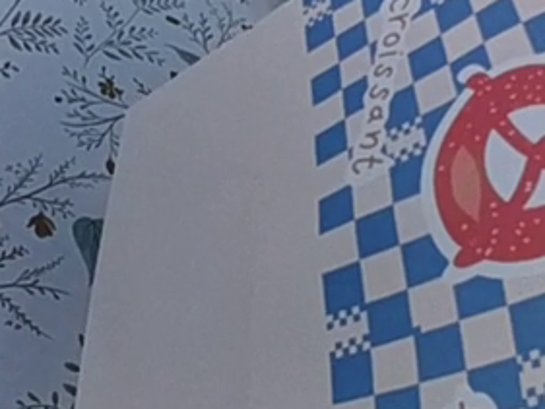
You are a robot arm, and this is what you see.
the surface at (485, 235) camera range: 14.9cm.
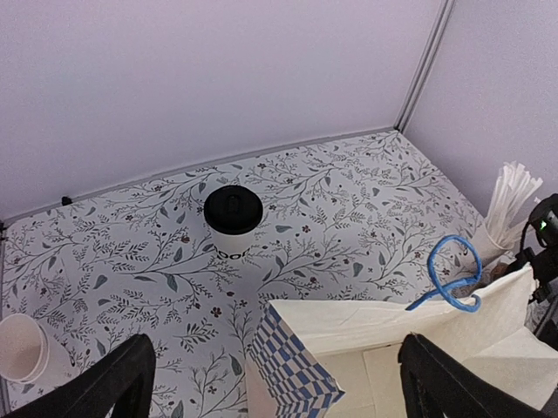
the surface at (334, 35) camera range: 57.4cm.
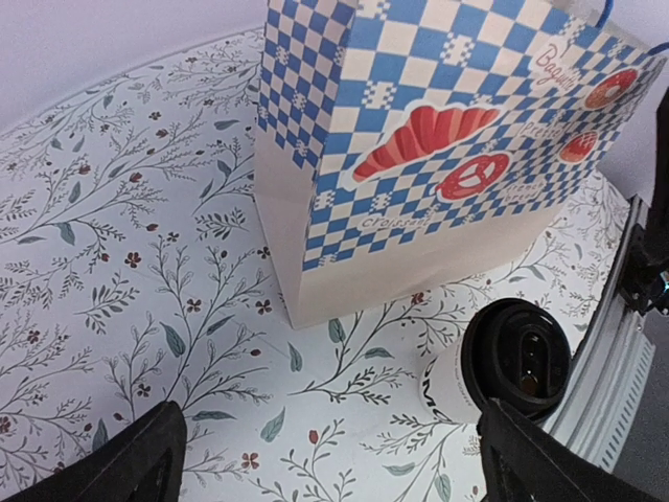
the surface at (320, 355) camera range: 29.4cm.
